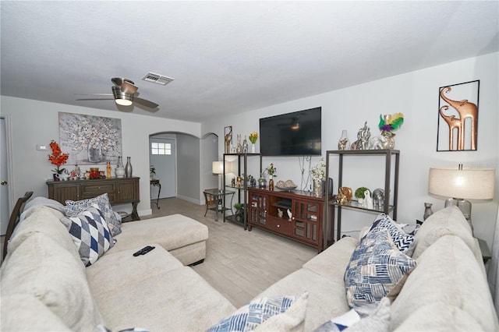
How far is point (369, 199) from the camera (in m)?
2.641
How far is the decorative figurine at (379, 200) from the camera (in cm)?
255.3
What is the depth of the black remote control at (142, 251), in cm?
200.6
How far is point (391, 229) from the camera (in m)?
1.528
